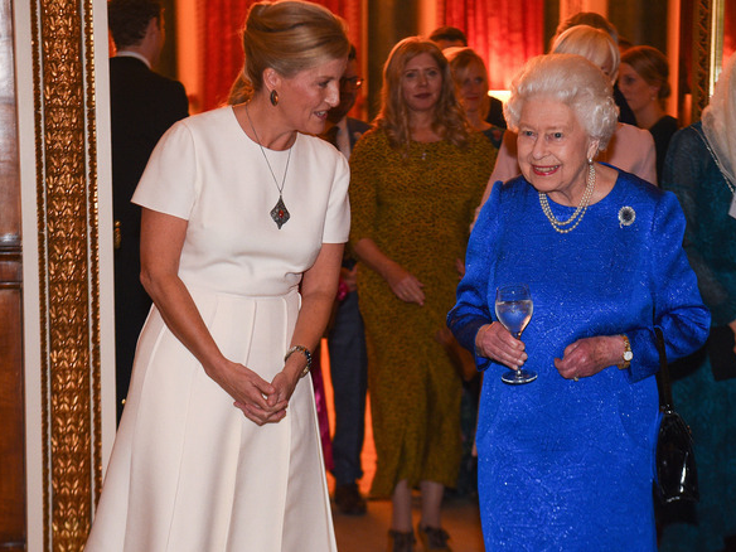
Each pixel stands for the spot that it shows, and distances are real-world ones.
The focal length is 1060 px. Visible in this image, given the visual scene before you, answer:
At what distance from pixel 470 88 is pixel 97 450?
2.53 metres

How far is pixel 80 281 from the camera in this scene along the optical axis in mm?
3760

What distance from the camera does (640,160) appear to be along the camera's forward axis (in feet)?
12.6

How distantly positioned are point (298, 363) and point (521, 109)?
84 cm

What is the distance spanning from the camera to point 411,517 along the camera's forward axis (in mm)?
4235

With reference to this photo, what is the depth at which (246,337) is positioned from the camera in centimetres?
265

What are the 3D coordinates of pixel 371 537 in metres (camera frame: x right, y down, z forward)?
(0.01, 1.09, 4.42)

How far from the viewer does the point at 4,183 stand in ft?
12.2

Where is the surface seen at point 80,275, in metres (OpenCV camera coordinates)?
(-1.01, 0.00, 3.76)

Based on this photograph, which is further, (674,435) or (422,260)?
(422,260)

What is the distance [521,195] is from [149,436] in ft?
3.60

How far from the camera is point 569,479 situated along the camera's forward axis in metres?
2.51

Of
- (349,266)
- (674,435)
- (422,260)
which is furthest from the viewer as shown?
(349,266)

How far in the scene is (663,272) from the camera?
2.52m

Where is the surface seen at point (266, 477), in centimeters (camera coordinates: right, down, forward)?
(-25, 50, 265)

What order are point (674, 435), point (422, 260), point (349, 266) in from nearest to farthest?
point (674, 435) < point (422, 260) < point (349, 266)

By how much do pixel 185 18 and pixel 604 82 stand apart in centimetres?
524

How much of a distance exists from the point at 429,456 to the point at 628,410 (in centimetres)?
179

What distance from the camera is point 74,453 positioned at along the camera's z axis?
382 cm

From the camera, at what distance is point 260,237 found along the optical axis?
2.62 m

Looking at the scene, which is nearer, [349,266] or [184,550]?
[184,550]

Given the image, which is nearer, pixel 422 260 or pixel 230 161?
pixel 230 161

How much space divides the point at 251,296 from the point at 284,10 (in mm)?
708
